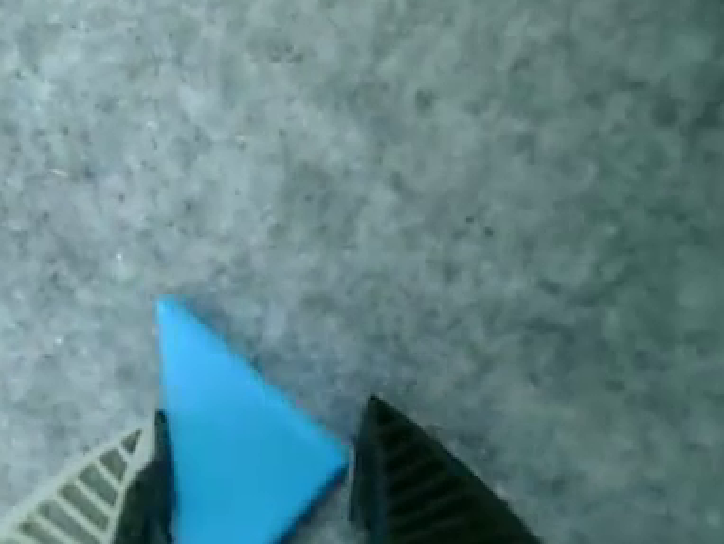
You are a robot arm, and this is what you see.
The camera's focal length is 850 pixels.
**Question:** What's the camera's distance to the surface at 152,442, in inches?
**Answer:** About 4.5 inches

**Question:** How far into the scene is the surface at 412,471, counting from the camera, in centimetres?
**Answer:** About 11.4 centimetres

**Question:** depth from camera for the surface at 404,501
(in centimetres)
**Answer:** About 10.8 centimetres

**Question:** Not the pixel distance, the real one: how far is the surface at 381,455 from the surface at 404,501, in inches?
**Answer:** About 0.4 inches

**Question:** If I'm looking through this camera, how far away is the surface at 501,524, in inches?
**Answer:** About 4.1 inches

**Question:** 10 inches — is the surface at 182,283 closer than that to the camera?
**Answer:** Yes

